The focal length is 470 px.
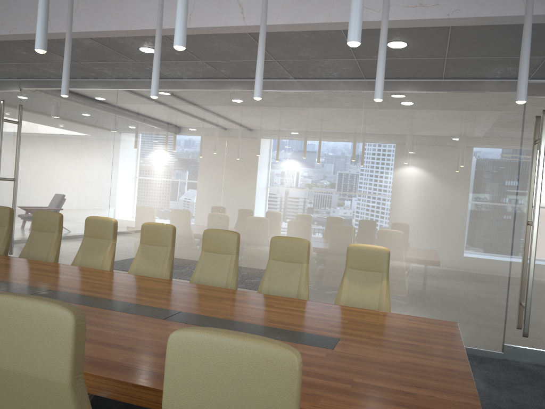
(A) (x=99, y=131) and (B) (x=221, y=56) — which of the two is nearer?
(B) (x=221, y=56)

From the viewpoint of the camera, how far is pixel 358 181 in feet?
21.3

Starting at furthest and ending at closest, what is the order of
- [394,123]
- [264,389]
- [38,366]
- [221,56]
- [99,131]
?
[99,131], [394,123], [221,56], [38,366], [264,389]

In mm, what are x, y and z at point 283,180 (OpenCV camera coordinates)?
(158, -350, 6829)

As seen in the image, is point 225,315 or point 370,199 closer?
point 225,315

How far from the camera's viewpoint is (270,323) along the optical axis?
11.3 feet

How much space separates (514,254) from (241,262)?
3.67 meters

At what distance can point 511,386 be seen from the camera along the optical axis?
5.02 m

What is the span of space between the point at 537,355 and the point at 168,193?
5.54m

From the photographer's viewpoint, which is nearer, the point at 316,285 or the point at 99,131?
the point at 316,285

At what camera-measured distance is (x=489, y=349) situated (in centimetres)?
598

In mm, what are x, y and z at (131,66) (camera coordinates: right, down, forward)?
(-2009, -1971, 6737)

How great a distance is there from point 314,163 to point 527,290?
10.2 feet

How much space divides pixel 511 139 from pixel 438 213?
1.27 m

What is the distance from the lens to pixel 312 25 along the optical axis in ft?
14.9

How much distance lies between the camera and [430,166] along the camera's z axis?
20.4 ft

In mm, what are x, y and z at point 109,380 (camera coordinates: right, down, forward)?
(-787, 848, 2276)

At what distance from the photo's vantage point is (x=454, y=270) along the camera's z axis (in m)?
6.11

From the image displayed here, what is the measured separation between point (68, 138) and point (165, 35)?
12.0 ft

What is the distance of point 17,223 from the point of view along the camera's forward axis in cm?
833

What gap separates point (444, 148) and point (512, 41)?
70.8 inches

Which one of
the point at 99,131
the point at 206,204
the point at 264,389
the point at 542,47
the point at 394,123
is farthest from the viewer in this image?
the point at 99,131

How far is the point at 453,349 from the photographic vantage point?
10.5ft
